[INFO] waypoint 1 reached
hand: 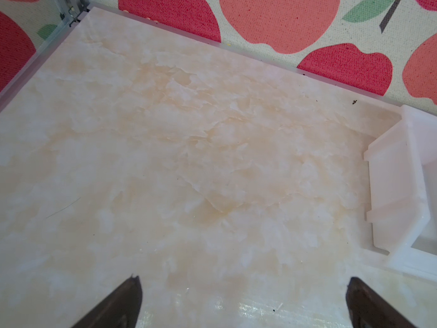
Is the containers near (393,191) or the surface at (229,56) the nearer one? The containers near (393,191)
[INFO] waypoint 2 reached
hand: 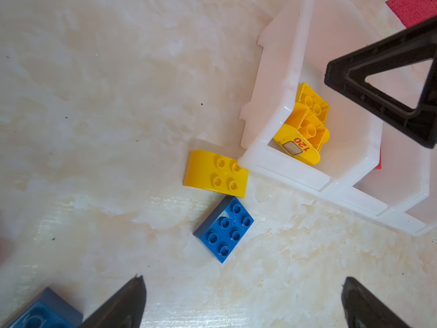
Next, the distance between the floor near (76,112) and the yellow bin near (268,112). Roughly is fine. ~0.15 m
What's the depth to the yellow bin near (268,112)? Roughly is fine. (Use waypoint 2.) ~0.17 m
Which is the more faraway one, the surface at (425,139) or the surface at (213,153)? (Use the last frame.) The surface at (213,153)
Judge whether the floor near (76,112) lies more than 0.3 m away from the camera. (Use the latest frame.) No
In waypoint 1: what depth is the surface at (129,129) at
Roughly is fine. ~0.28 m
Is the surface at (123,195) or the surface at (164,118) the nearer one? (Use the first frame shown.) The surface at (123,195)
